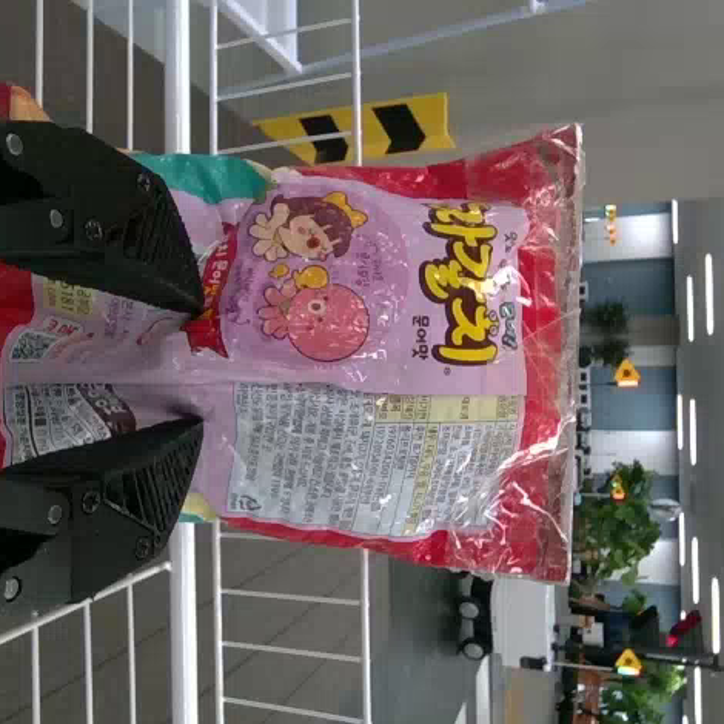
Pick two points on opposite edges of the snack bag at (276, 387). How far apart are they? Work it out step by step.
Physical size: about 13.2 cm
Opposite edges: (272, 535), (284, 167)
Apparent size = sqrt((284 - 272)^2 + (535 - 167)^2) = 368 px
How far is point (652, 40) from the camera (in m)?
1.180
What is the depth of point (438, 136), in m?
1.343
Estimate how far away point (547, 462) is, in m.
0.230
